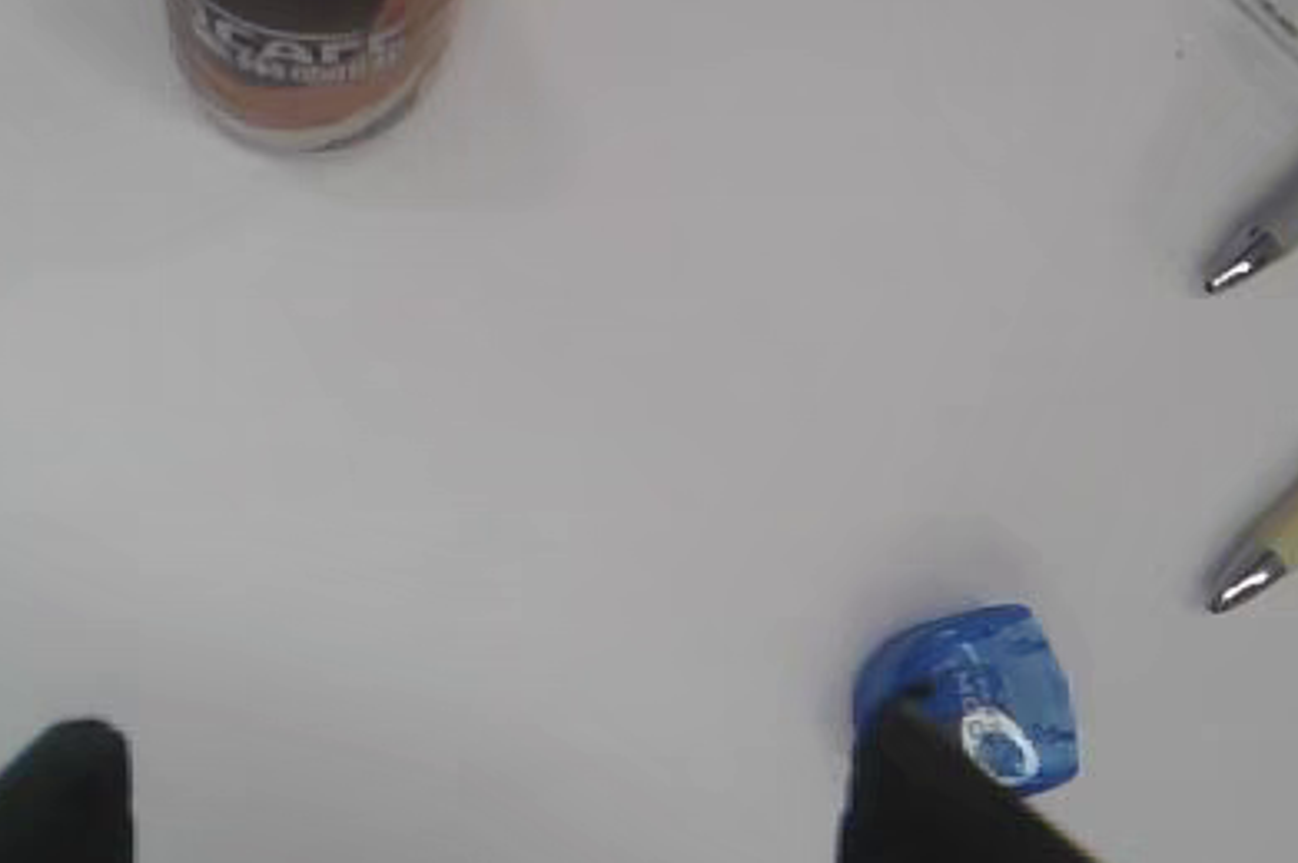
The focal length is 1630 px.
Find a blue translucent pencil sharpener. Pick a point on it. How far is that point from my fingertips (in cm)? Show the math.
Where the fingertips would meet: pixel (491, 834), depth: about 12.0 cm
Blue translucent pencil sharpener: pixel (977, 675), depth: about 32.0 cm
Forward = object depth - fingertip depth = 32.0 - 12.0 = 20.0 cm
Right of the fingertips: about 9.9 cm
Down from the fingertips: about 2.1 cm
Total distance = sqrt(forward^2 + right^2 + down^2) = sqrt(20.0^2 + 9.9^2 + 2.1^2) = 22.4 cm
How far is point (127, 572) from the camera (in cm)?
32.4
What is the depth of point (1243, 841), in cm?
34.1
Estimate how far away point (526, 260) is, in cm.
34.3
